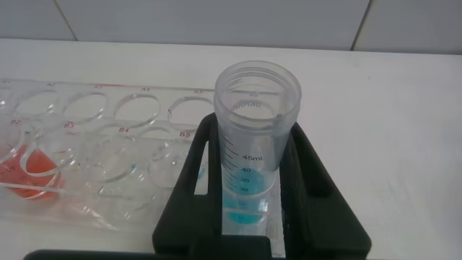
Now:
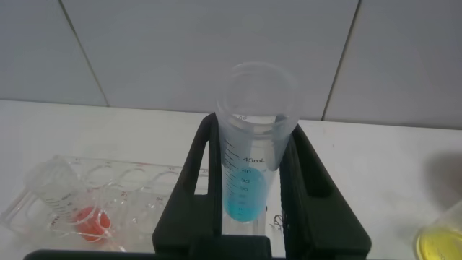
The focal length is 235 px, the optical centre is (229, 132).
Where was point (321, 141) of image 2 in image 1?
[350, 73]
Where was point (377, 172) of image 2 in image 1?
[428, 110]
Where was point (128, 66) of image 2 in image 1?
out of view
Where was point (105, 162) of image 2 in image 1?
[64, 100]
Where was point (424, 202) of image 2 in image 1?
out of view
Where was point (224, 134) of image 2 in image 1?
on the gripper
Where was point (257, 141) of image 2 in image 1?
moved
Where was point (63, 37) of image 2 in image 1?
out of view
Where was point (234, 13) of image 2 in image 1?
out of view
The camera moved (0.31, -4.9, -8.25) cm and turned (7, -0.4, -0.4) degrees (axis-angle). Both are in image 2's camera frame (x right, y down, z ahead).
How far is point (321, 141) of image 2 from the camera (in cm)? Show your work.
Same point in image 1: (350, 73)
Lens distortion: small
Corrected for the turn = (350, 73) rotated by (-7, 0.4, 0.4) degrees = (350, 103)
Disparity in y = 103 - 141 = -38 px
Pixels from centre = 103 - 132 = -29 px
Depth = (focal length · move down - pixels from centre · move ahead) / disparity = (235 · (-4.9) - (-29) · (-8.25)) / (-38) = (-1151.5 - 239.25) / (-38) = -1390.75 / (-38) = 36.6 cm
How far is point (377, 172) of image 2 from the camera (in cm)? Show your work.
Same point in image 1: (428, 110)
Lens distortion: small
Corrected for the turn = (428, 110) rotated by (-7, 0.4, 0.4) degrees = (430, 140)
Disparity in x = 430 - 377 = 53 px
Pixels from centre = 430 - 229 = 201 px
Depth = (focal length · move right - pixels from centre · move ahead) / disparity = (235 · 0.31 - 201 · (-8.25)) / 53 = (72.85 - (-1658.25)) / 53 = 1731.1 / 53 = 32.7 cm
